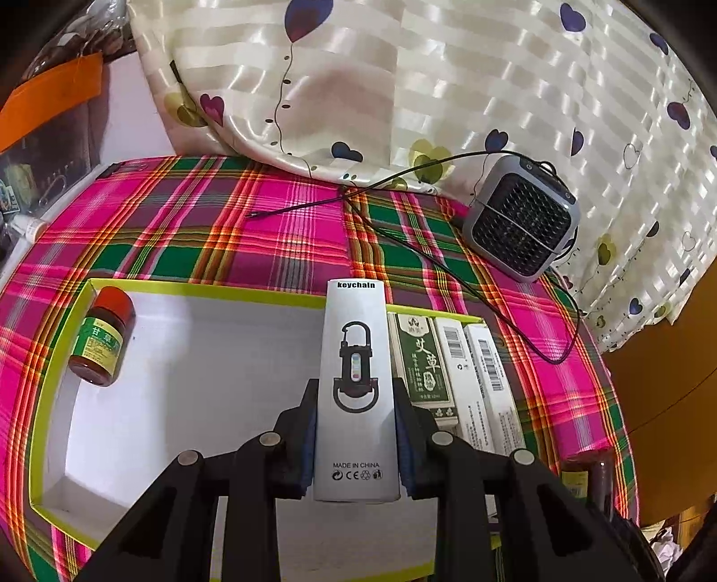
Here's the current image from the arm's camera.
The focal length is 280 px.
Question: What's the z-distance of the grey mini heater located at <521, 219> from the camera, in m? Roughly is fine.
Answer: Depth: 0.25 m.

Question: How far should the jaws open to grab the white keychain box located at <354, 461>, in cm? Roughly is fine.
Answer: Around 3 cm across.

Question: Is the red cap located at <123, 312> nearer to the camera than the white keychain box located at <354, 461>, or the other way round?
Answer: The white keychain box is the nearer one.

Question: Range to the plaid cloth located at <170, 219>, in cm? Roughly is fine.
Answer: The depth is 22 cm.

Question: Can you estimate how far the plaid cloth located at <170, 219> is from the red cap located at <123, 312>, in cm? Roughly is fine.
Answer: They're about 14 cm apart.

